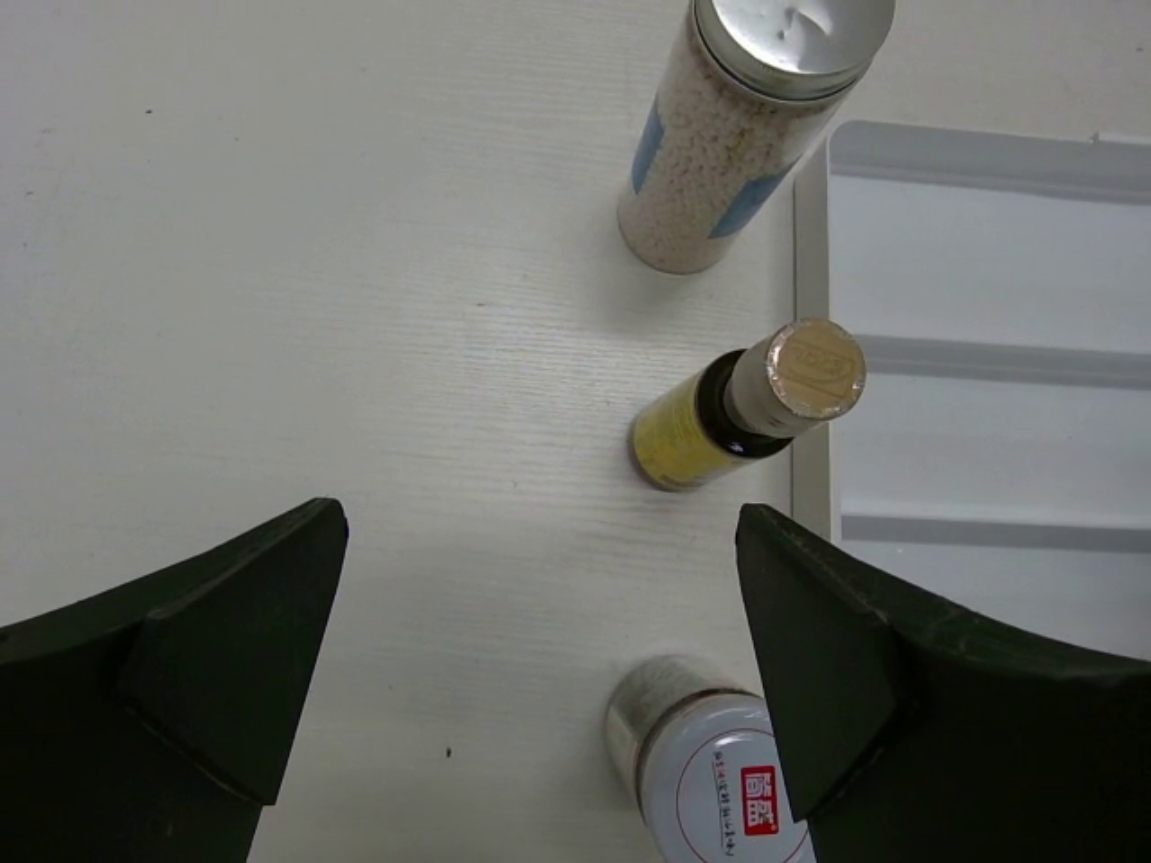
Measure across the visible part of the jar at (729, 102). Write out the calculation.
Physical size ≈ 5.5 cm
Edge pixels: (670, 60), (801, 154)
Size in pixels = √((801 - 670)² + (154 - 60)²) = 161 px
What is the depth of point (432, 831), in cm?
29.8
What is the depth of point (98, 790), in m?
0.074
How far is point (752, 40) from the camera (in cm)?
20.0
